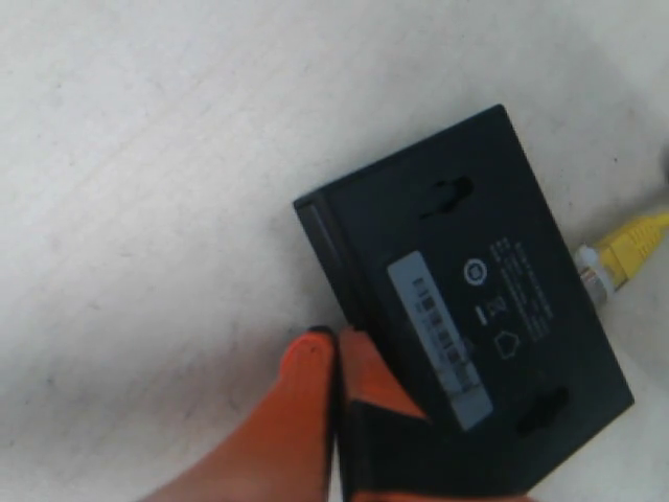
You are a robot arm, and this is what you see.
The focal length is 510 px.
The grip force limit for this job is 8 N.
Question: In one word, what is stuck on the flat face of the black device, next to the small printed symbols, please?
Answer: Label

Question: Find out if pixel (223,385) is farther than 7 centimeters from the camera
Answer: Yes

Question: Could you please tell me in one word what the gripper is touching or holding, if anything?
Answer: Box

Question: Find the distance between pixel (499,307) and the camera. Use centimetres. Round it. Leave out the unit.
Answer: 11

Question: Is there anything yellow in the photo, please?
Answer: Yes, there is.

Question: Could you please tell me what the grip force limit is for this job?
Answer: The grip force limit is 8 N.

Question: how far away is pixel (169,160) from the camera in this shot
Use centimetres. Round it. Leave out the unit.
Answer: 12

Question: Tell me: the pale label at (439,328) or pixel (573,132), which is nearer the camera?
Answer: pale label at (439,328)

